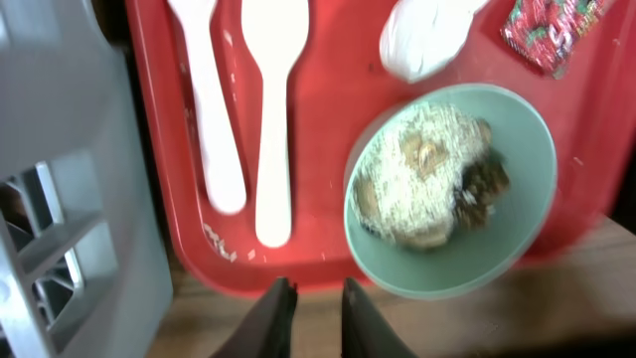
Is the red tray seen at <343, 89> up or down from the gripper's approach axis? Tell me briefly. Shift up.
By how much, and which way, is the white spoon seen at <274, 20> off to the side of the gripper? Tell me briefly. It comes to 2.2 cm to the left.
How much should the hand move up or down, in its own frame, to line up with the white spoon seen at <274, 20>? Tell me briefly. Move the gripper 7.3 cm up.
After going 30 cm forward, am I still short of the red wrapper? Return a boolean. false
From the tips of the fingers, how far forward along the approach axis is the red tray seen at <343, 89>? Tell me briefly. Roughly 11.9 cm ahead of the tips.
